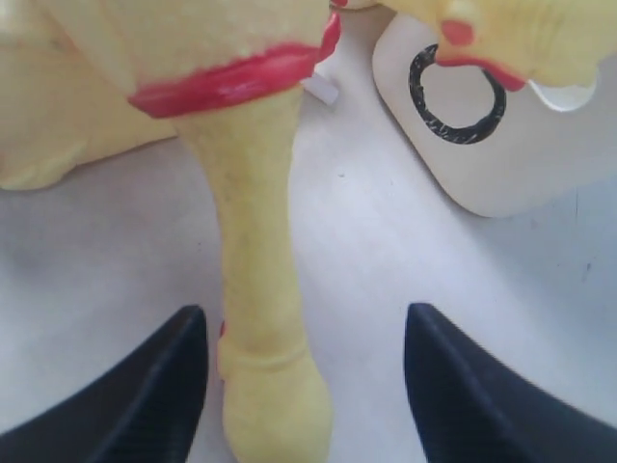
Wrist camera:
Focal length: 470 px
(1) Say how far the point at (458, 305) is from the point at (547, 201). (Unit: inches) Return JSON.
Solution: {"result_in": 3.4}
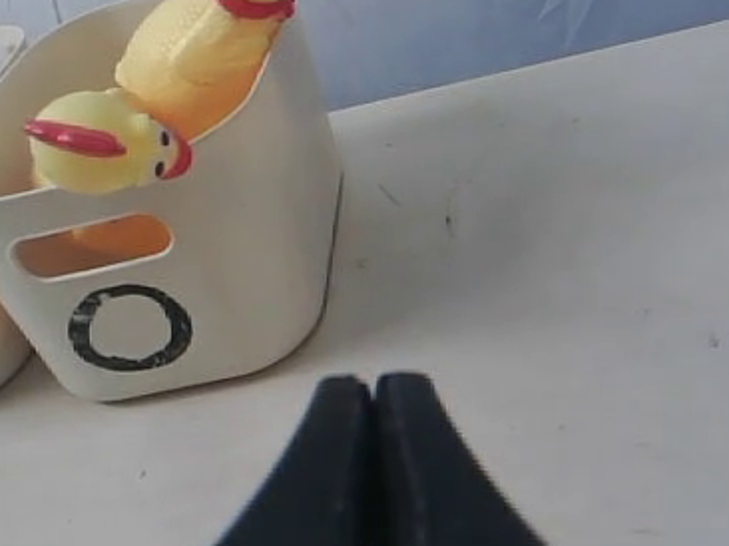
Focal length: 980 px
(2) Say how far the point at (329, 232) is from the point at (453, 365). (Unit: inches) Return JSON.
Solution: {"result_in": 5.5}
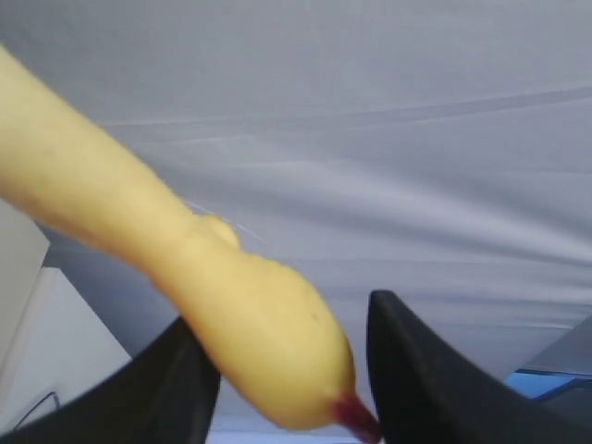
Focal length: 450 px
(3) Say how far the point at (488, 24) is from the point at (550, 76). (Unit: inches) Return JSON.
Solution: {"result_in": 4.0}
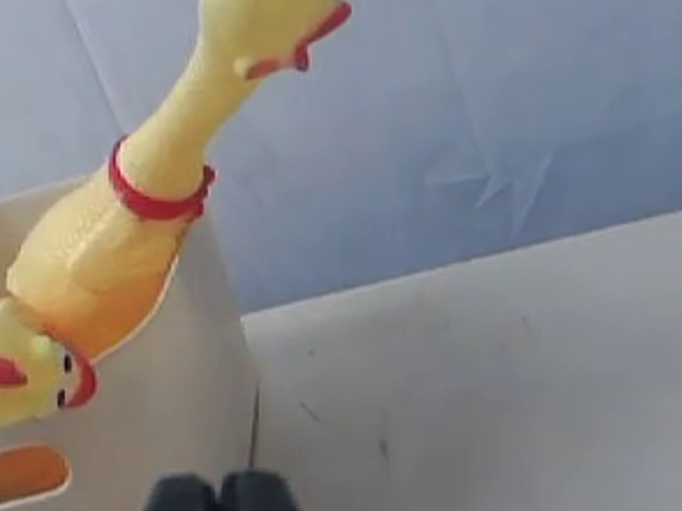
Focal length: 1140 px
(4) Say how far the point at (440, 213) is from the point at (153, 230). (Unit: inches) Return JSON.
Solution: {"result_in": 14.7}
